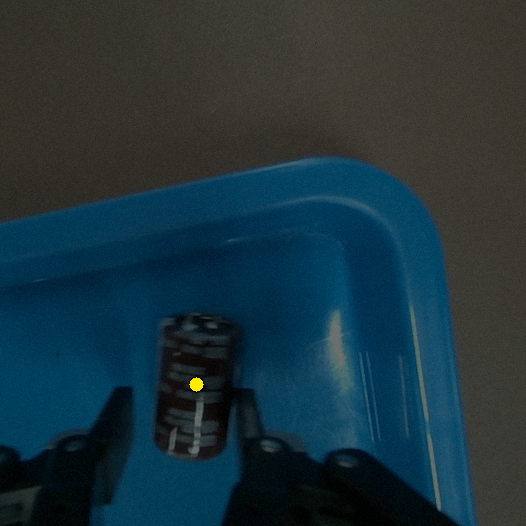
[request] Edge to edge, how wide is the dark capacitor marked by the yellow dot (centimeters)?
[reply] 2.6 centimetres
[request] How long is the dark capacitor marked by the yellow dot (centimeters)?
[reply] 5.1 centimetres
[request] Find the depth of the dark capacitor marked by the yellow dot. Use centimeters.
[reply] 14.3 centimetres
